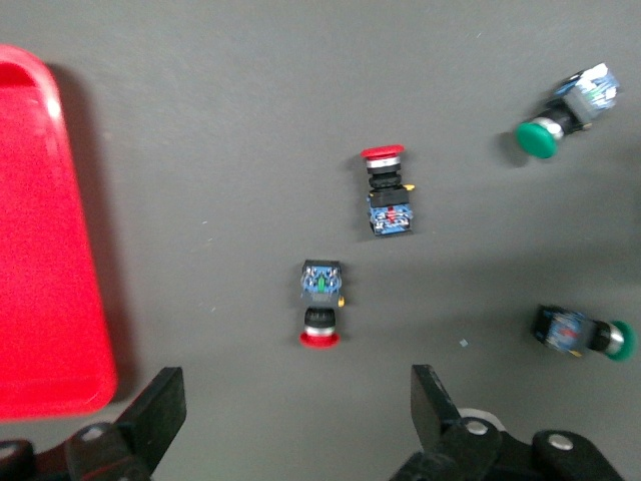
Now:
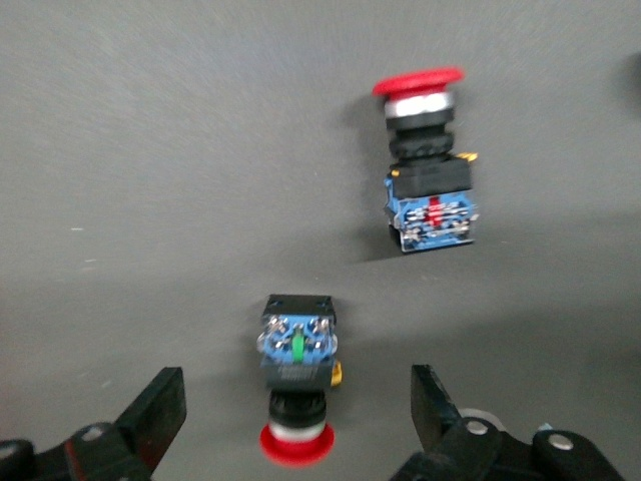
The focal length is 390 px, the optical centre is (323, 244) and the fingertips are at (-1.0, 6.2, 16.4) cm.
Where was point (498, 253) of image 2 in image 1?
[427, 237]
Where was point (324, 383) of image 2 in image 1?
[334, 304]
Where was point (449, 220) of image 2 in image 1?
[398, 219]
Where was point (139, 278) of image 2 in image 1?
[236, 248]
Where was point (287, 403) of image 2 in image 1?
[315, 314]
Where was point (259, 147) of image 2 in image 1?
[301, 180]
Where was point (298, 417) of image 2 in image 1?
[320, 322]
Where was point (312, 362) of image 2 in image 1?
[328, 292]
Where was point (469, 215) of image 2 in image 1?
[408, 216]
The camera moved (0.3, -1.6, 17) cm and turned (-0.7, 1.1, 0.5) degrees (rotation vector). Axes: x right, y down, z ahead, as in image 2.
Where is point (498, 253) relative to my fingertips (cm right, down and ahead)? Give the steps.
In image 1: (427, 237)
Lens distortion: small
Without the rotation = (427, 237) rotated by (0.7, -1.1, -0.5) degrees = (419, 231)
Parallax in x = 419 - 498 = -79 px
Pixels from centre = 419 - 323 = 96 px
Depth = (focal length * move right - pixels from centre * move ahead) / parallax = (390 * 0.3 - 96 * 17) / (-79) = (117 - 1632) / (-79) = -1515 / (-79) = 19.2 cm
Right of the camera = (x - centre x) * depth / focal length = (498 - 323) * 19.2 / 390 = 8.6 cm
Down from the camera = (y - centre y) * depth / focal length = (253 - 244) * 19.2 / 390 = 0.4 cm
Offset = (right, down, depth) - fingertips = (8.6, 0.4, 19.2) - (-1.0, 6.2, 16.4) = (9.6, -5.8, 2.8) cm
Between the fingers? no
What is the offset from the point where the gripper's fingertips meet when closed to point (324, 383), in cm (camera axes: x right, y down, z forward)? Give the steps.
In image 1: (334, 304)
Lens distortion: small
Without the rotation = (334, 304) rotated by (0.7, -1.1, -0.5) degrees = (327, 299)
Parallax in y = 299 - 383 = -84 px
Pixels from centre = 299 - 244 = 55 px
Depth = (focal length * move down - pixels from centre * move ahead) / parallax = (390 * (-1.6) - 55 * 17) / (-84) = (-624 - 935) / (-84) = -1559 / (-84) = 18.6 cm
Right of the camera = (x - centre x) * depth / focal length = (324 - 323) * 18.6 / 390 = 0.0 cm
Down from the camera = (y - centre y) * depth / focal length = (383 - 244) * 18.6 / 390 = 6.6 cm
Offset = (right, down, depth) - fingertips = (0.0, 6.6, 18.6) - (-1.0, 6.2, 16.4) = (1.0, 0.4, 2.2) cm
Between the fingers? no
